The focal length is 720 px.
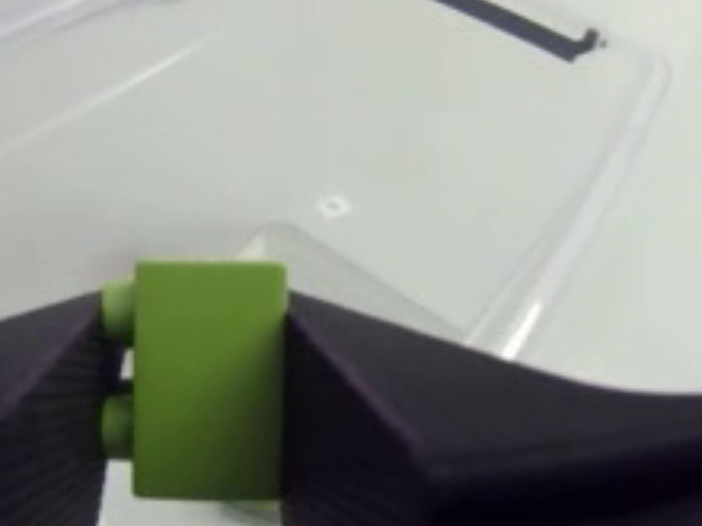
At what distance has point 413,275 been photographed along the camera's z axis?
0.40 m

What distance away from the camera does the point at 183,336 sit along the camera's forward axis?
9.1 centimetres

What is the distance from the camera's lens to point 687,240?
0.46 meters

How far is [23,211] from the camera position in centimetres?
36.7

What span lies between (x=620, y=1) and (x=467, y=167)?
0.37 meters

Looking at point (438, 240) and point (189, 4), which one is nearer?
point (189, 4)

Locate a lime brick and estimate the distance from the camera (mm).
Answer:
(205, 358), 92 mm

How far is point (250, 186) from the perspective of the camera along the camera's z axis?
42.5cm

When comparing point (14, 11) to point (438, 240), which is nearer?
point (438, 240)

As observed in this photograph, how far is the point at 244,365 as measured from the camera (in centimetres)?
9.3

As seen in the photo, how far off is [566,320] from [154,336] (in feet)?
1.13

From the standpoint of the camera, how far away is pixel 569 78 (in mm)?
291

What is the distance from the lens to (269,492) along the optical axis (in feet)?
0.31

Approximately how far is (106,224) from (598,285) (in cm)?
28.7

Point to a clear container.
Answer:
[477,167]

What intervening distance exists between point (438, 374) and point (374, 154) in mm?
408

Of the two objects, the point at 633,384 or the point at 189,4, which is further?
the point at 633,384

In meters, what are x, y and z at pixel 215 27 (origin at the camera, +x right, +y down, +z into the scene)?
(-0.056, -0.099, 0.289)

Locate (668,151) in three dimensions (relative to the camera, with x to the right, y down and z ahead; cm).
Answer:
(25.1, -7.4, 52.4)
